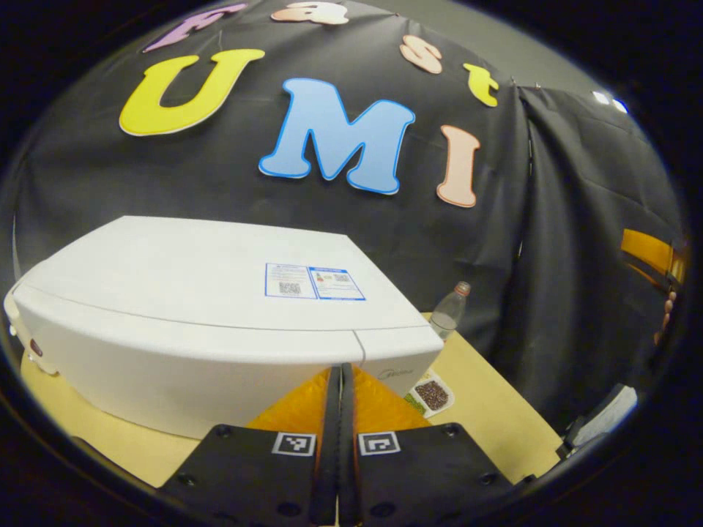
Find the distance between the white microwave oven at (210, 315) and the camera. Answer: 14.2 centimetres
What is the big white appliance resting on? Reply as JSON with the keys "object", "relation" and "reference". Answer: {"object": "white appliance", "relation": "on", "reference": "table"}
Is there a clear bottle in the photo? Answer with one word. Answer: Yes
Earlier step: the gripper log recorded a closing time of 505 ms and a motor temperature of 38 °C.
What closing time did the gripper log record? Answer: 505 ms
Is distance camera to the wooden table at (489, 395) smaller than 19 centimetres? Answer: no
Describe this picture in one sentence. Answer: A fisheye view shows a gripper in front of a large white appliance on a light-coloured table, with colourful letters on a black curtain behind it.
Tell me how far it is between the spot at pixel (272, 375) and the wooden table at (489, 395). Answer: 57.2 centimetres
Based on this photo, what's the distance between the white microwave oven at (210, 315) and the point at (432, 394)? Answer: 46.8 centimetres
